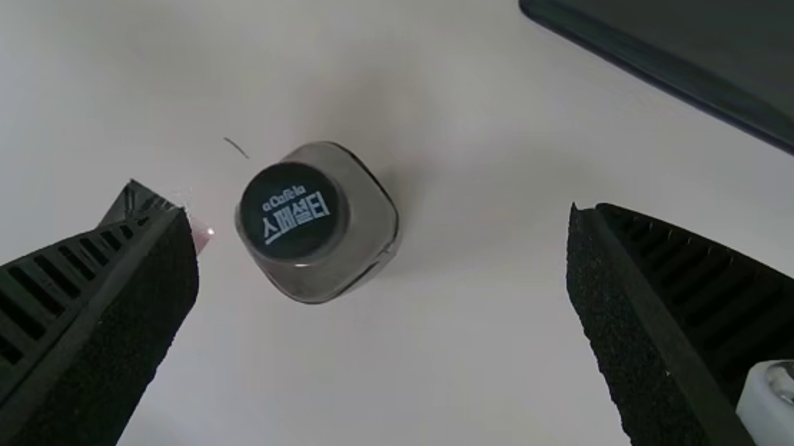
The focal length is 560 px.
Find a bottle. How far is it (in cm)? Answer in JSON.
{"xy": [316, 222], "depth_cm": 21.1}
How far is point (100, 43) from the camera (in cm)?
39.8
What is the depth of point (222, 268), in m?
0.374
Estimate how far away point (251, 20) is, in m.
0.396
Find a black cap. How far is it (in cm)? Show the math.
Position in the image: (292, 207)
Edge pixels: (255, 247), (325, 176)
Size in the image = sqrt((325 - 255)^2 + (247 - 176)^2) = 100 px
Real size: about 3.7 cm
Distance from the camera = focal length * real size / size in the image = 560 * 3.7 / 100 = 20.7 cm
